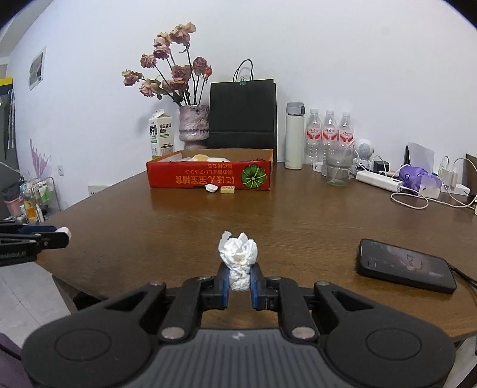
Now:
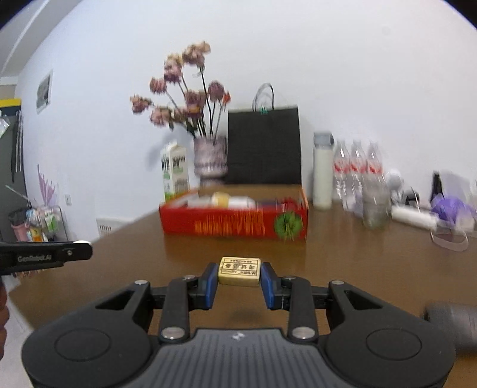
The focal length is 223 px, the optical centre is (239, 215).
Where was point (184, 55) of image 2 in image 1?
[172, 34]
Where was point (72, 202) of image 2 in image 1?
[64, 172]
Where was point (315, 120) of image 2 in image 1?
[292, 93]
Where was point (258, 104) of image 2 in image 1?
[238, 77]
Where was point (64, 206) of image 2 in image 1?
[57, 176]
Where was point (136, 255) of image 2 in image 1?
[125, 203]
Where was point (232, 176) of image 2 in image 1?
[213, 140]
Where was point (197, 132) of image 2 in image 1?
[182, 102]
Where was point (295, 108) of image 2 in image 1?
[271, 79]
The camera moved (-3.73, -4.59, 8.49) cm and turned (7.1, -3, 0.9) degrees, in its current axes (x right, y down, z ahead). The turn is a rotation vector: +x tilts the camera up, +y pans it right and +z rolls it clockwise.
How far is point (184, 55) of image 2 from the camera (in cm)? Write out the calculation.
In image 1: (172, 34)
Lens distortion: too large to triangulate
Depth by eye ≈ 50.1 cm
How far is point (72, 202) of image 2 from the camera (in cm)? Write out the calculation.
In image 1: (64, 172)
Lens distortion: too large to triangulate
Depth by eye ≈ 132.5 cm
